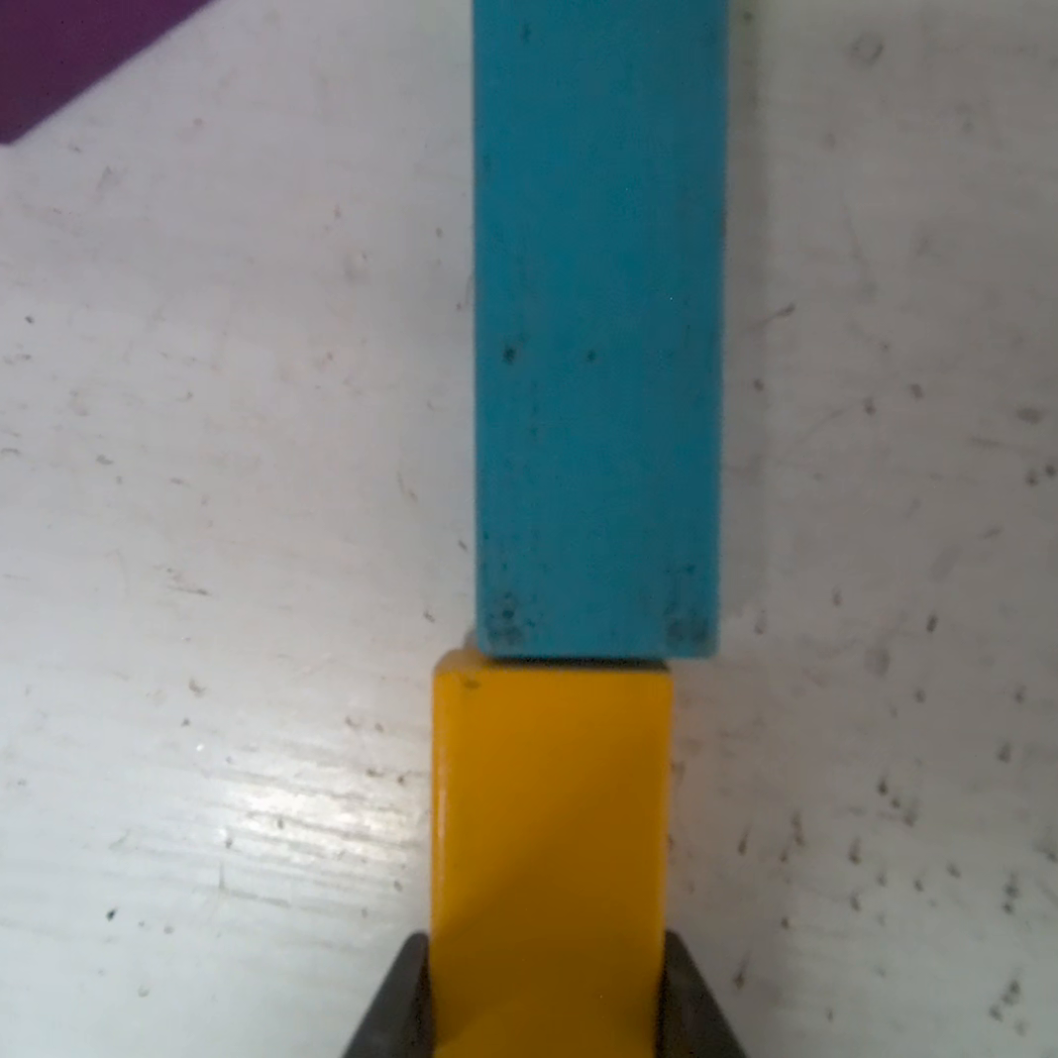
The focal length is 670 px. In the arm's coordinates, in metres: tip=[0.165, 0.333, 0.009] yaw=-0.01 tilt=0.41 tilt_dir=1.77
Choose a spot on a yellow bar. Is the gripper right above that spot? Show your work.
Yellow bar: at (549, 804)
Going straight down, the gripper lands at: (545, 967)
Error right in the picture ≈ 0.002 m
Error up in the picture ≈ 0.026 m
Picture right, in the arm's axes = (cos(yaw), sin(yaw)) = (cos(-0.01), sin(-0.01)) = (1.000, -0.010)
Picture up, in the arm's axes = (-sin(yaw), cos(yaw)) = (0.010, 1.000)
Move = error right × picture right + error up × picture up = 0.002 × (1.000, -0.010) + 0.026 × (0.010, 1.000) = (0.002, 0.026) m
New position = tip + move = (0.165, 0.333) + (0.002, 0.026) = (0.167, 0.359) m
Distance to move = √(0.002² + 0.026²) = 0.026 m
Lined up (within 0.02 m)? 0.026 ≥ 0.02, so no
